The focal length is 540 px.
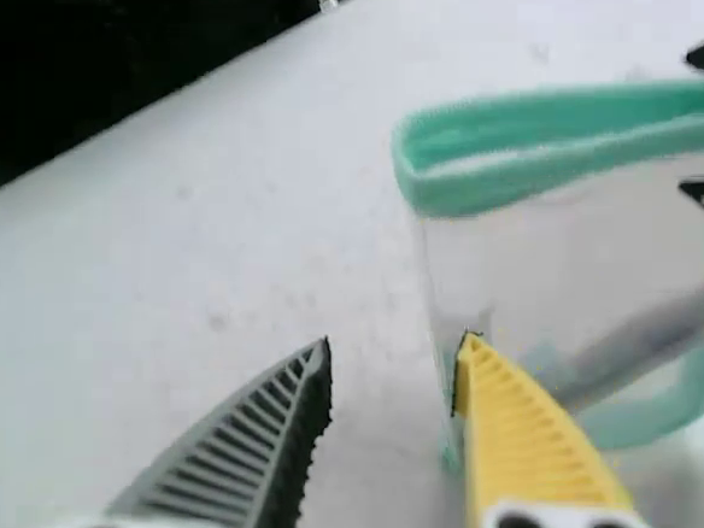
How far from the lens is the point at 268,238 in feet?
1.273

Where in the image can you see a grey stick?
(634, 333)

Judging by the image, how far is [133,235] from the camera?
0.409m

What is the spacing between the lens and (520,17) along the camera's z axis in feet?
1.571

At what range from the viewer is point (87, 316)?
14.81 inches

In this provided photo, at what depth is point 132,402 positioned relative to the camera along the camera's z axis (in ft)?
1.102

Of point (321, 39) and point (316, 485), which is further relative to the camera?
point (321, 39)

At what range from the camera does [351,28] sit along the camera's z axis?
51.0cm

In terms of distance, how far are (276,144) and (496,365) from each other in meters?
0.354

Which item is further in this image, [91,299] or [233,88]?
[233,88]

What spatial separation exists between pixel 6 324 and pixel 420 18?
42.2cm

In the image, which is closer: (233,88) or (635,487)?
(635,487)

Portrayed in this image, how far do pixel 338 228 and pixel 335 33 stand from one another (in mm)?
229

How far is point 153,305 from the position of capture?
1.219 feet

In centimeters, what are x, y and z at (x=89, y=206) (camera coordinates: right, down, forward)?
(-20.6, -4.5, 43.3)

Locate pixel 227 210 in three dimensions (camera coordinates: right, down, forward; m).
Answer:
(-0.093, -0.040, 0.409)

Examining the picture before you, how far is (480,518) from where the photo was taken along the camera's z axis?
7.5 cm

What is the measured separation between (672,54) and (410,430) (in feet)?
1.185
